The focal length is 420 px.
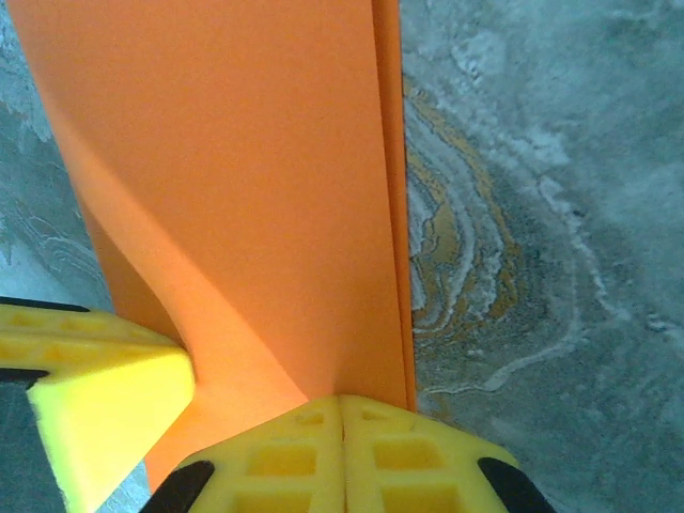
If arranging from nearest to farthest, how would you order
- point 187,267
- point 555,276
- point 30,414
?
point 555,276 → point 30,414 → point 187,267

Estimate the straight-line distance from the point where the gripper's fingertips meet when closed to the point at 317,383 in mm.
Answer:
10

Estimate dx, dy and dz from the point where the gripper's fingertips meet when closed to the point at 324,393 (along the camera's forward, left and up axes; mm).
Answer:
(0, 5, 5)

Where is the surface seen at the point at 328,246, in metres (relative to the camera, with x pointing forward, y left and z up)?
(0.078, 0.003, 0.002)

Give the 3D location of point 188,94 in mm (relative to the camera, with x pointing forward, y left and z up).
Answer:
(82, 30, 32)

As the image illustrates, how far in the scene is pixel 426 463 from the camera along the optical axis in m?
0.071

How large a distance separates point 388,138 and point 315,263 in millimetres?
28

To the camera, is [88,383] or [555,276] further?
[88,383]

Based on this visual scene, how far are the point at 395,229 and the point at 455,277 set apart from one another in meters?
0.013

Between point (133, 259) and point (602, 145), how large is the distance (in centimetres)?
10.9

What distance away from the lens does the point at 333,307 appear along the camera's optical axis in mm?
83

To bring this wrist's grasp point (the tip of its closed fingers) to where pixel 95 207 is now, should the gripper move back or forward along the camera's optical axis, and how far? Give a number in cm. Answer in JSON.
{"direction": "forward", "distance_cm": 2.0}

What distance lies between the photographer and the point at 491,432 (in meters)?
0.075

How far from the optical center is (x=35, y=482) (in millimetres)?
84

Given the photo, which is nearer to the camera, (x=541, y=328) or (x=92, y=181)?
(x=541, y=328)

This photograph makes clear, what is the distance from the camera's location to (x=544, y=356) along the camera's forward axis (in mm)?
65

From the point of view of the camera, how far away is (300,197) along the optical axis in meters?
0.077

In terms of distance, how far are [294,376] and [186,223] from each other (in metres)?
0.043

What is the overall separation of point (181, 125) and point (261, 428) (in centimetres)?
6.2

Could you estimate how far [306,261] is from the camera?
8.2 cm

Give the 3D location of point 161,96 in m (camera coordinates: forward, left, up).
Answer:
(0.085, 0.037, 0.033)

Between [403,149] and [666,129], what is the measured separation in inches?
1.30

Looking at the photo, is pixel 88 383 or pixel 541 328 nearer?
pixel 541 328

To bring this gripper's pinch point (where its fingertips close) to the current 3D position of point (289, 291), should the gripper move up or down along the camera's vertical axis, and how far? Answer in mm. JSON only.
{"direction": "up", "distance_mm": 28}

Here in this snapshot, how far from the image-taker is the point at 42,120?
0.366ft

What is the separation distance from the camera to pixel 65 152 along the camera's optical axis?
0.364ft

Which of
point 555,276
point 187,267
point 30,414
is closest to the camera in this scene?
point 555,276
